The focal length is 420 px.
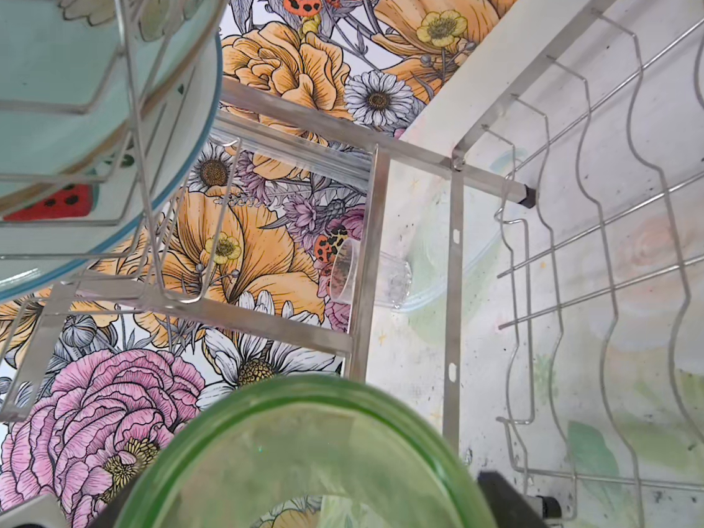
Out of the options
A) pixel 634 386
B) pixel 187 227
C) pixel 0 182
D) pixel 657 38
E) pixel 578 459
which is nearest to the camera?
pixel 0 182

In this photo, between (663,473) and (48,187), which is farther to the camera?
(663,473)

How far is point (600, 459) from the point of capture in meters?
0.268

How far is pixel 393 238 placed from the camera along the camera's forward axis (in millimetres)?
656

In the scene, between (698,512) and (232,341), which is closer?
(698,512)

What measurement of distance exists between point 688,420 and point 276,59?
65.4cm

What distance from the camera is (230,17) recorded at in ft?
1.968

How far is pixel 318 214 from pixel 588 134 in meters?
0.581

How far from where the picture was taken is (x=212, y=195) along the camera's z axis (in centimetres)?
78.9

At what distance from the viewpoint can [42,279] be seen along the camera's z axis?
5.19 inches

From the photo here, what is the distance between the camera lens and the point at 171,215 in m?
0.752

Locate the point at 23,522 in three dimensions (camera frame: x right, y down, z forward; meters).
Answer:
(-0.129, 0.094, 0.153)

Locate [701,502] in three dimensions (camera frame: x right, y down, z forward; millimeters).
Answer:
(166, 106, 218)

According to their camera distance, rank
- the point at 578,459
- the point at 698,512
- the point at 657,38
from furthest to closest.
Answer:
the point at 657,38, the point at 578,459, the point at 698,512

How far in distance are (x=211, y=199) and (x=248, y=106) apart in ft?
1.694

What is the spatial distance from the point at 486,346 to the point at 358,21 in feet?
1.459

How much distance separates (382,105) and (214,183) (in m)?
0.346

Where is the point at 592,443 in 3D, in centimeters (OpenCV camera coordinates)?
(14.7, 10.4, 27.6)

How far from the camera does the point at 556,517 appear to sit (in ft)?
0.932

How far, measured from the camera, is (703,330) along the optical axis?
0.770 feet

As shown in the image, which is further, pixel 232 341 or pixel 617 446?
pixel 232 341

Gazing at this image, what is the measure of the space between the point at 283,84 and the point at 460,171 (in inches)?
18.76

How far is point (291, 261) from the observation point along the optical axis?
817mm
